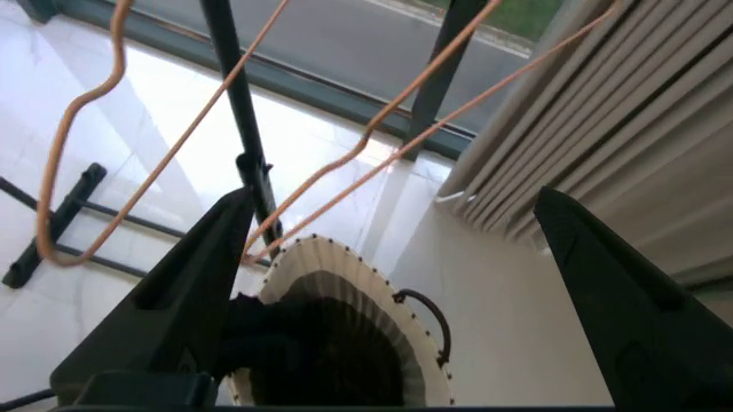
- nearer the camera? the point at 385,85 or the point at 338,313
- the point at 338,313
- is the camera less than 50 cm away from the point at 636,128
(Y/N)
- N
- What's the z-distance of the point at 402,167 from the camera (cm)?
- 134.9 cm
- how far between the point at 636,128 and the point at 338,313
[cm]
- 81.8 cm
- distance from camera to the point at 375,80 (cm)?
- 126.9 cm
- Need depth of the point at 403,260 from the camera. [cm]
- 119.8 cm
